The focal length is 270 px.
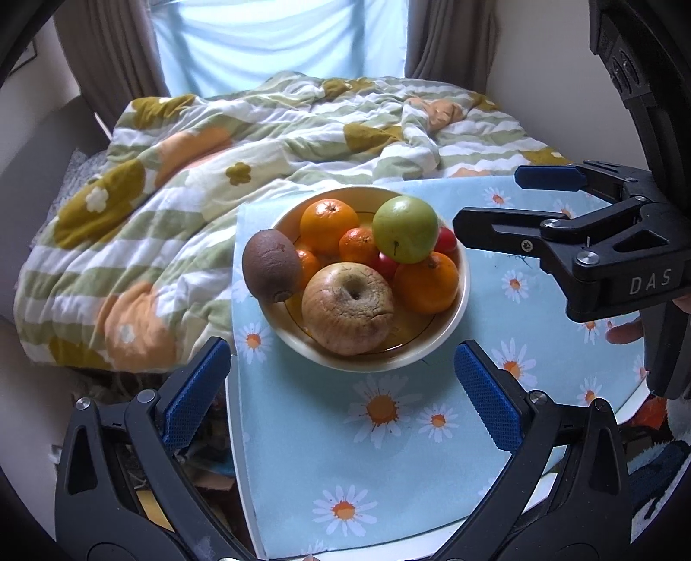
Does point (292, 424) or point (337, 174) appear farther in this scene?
point (337, 174)

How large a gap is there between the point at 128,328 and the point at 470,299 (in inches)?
24.44

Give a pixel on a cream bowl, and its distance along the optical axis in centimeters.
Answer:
[415, 334], 22.3 centimeters

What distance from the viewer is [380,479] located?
16.2cm

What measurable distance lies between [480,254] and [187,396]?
0.993ft

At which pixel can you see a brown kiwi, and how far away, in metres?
(271, 259), 0.199 metres

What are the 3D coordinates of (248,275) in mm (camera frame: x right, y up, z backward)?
(-75, -9, -200)

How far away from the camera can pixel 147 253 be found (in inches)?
19.45

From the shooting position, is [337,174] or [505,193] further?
[337,174]

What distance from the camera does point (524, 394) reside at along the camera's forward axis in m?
0.07

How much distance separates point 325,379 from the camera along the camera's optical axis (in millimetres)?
212

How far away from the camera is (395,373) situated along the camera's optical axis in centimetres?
21.4

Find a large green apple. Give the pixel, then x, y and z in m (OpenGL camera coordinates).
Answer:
(405, 229), at (0.045, 0.025, -0.190)

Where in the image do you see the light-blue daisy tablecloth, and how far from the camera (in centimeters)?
(389, 453), 17.5 centimeters

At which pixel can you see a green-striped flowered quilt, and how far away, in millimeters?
(216, 164), 591 millimeters

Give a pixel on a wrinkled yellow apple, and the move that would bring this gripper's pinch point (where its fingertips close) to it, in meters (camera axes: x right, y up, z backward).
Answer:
(348, 309), offset (0.003, 0.005, -0.044)

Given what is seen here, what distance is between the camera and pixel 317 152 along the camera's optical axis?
65.5 centimetres

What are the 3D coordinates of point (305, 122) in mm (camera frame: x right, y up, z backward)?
(-115, 423, -713)

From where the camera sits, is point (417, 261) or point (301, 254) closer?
point (417, 261)

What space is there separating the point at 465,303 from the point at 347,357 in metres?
0.11

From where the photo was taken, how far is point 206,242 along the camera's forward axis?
517 millimetres

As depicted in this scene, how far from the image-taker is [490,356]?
0.708ft

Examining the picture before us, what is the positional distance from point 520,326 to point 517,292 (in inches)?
1.62
